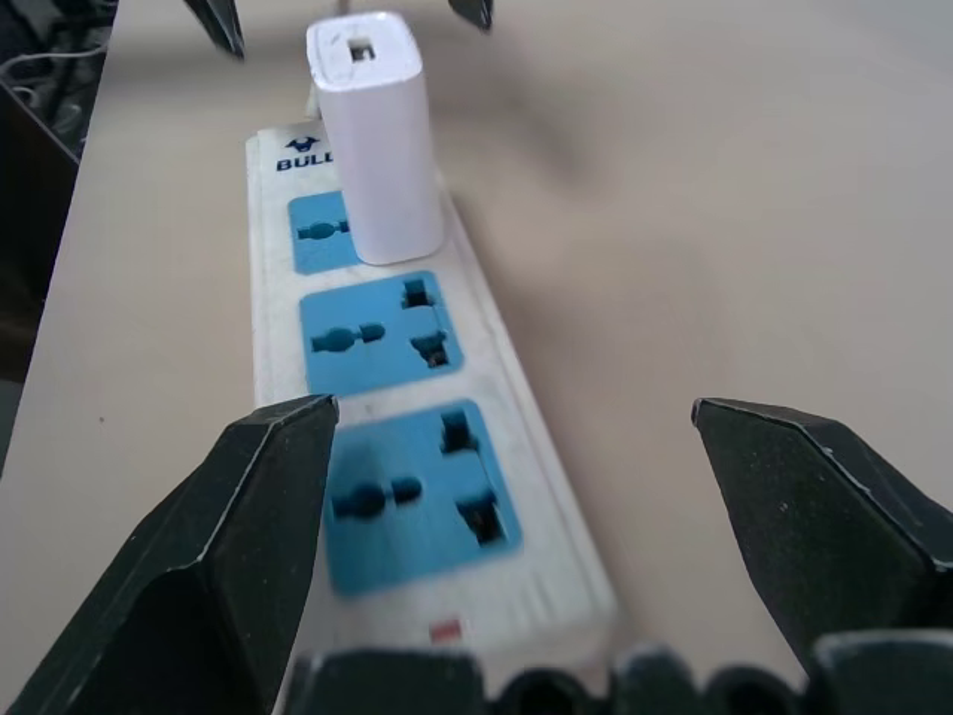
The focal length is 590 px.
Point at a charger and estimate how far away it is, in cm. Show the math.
Location: (365, 63)
Endpoints: (331, 148), (430, 124)
Size in pixels = √((430 − 331)² + (148 − 124)²) = 102 px
Real size ≈ 2.3 cm
Depth = focal length × real size / size in pixels = 590 × 2.3 / 102 = 13.3 cm
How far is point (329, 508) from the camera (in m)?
0.11
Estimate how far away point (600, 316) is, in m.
0.18
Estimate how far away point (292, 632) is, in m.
0.07
